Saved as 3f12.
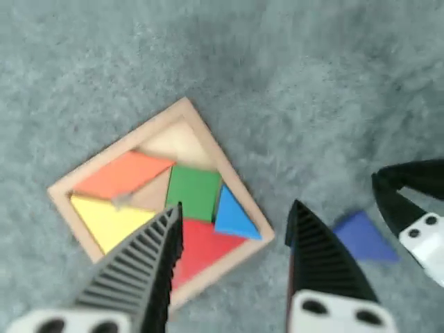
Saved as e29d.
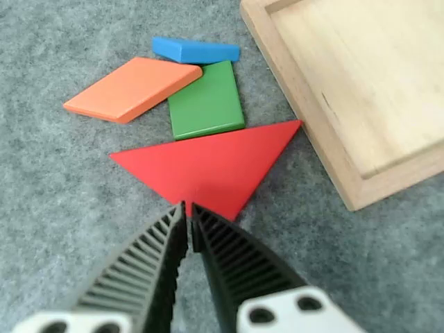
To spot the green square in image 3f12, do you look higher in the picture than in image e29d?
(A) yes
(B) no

(B)

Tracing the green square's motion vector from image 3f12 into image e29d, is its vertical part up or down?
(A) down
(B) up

(B)

